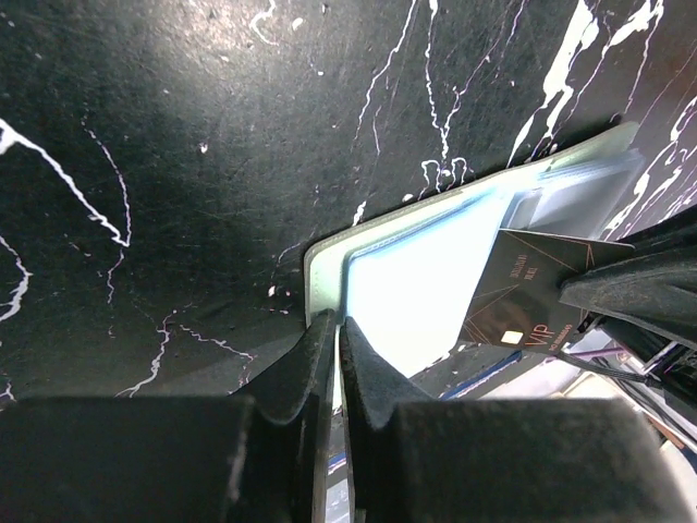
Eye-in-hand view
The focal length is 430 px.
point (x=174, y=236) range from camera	3.7 inches
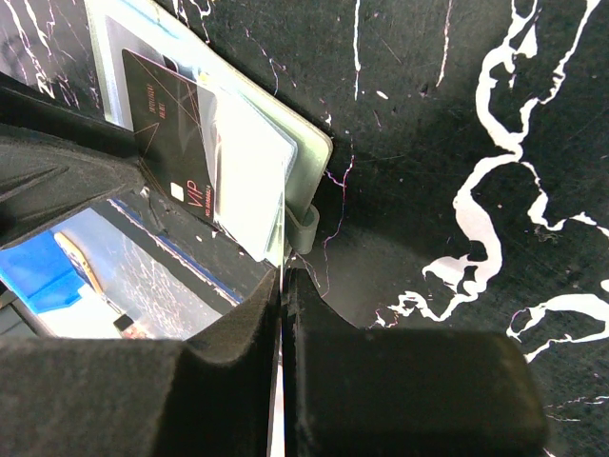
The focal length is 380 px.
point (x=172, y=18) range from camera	6.4 inches
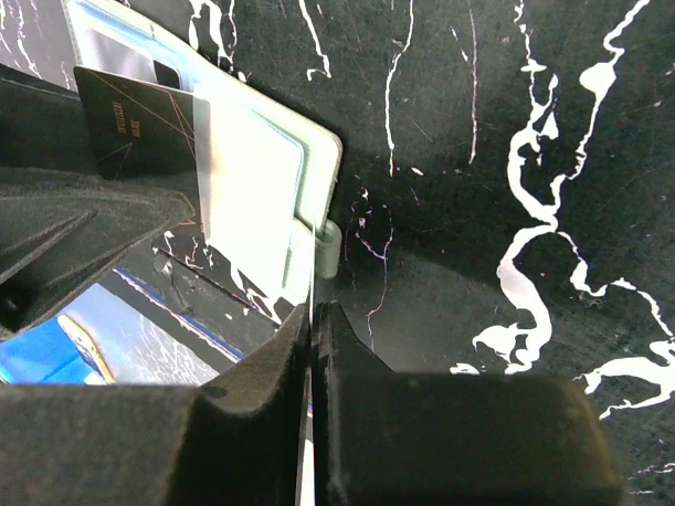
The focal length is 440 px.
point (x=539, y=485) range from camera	1.1 inches
